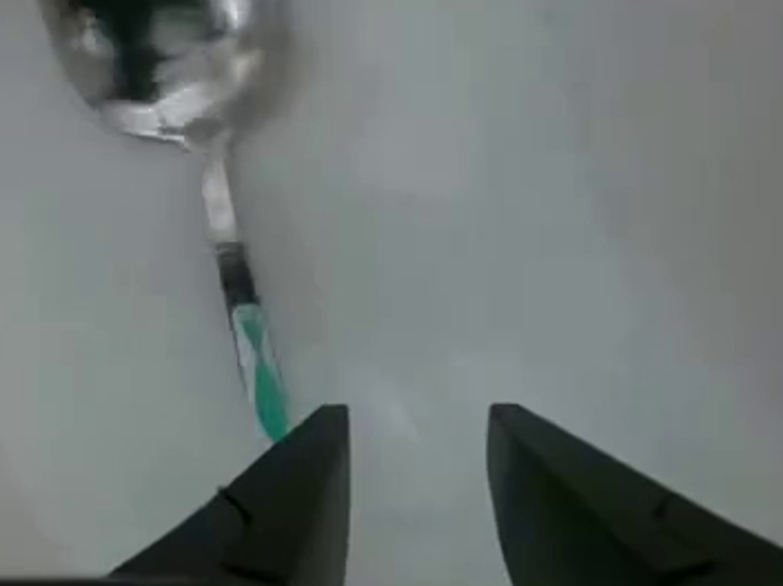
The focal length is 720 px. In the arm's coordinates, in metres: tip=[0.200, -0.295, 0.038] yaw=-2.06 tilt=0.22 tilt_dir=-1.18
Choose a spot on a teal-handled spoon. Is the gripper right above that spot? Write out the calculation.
Teal-handled spoon: at (149, 5)
Spot straight below the gripper: (382, 379)
Gap right in the picture ≈ -0.039 m
Gap up in the picture ≈ 0.064 m
Picture right, in the arm's axes = (cos(yaw), sin(yaw)) = (cos(-2.06), sin(-2.06)) = (-0.470, -0.883)
Picture up, in the arm's axes = (-sin(yaw), cos(yaw)) = (0.883, -0.470)
Move = gap right × picture right + gap up × picture up = -0.039 × (-0.470, -0.883) + 0.064 × (0.883, -0.470) = (0.075, 0.004) m
Target = tip + move = (0.200, -0.295) + (0.075, 0.004) = (0.275, -0.291) m
Distance to move = √(0.075² + 0.004²) = 0.075 m
Lined up (within 0.02 m)? 0.075 ≥ 0.02, so no
